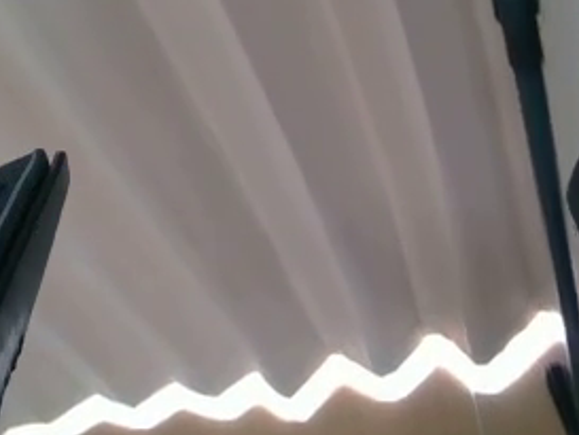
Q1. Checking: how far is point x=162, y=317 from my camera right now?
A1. That's 121.0 centimetres.

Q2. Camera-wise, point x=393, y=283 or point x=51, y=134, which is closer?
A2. Looks like point x=51, y=134.

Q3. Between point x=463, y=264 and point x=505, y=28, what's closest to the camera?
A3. Point x=505, y=28 is closer.

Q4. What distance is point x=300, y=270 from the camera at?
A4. I'd say 113.8 centimetres.

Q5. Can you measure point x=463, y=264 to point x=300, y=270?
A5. About 26.0 centimetres apart.

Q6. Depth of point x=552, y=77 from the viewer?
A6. It's 85.9 centimetres away.

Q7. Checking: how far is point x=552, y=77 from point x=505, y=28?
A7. roughly 36.0 centimetres

